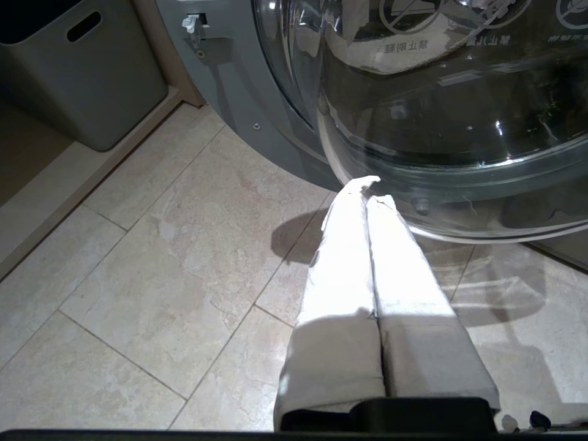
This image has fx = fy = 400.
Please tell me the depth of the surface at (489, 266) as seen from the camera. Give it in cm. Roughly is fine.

Roughly 76 centimetres from the viewpoint.

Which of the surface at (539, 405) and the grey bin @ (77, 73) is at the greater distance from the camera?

The grey bin @ (77, 73) is further.

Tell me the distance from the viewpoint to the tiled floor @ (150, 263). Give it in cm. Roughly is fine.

The tiled floor @ (150, 263) sits about 82 centimetres away.

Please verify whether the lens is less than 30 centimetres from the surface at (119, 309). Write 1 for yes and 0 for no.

0

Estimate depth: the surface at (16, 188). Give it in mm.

I'd estimate 904 millimetres.

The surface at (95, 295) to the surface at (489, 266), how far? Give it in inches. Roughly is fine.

Close to 30 inches.

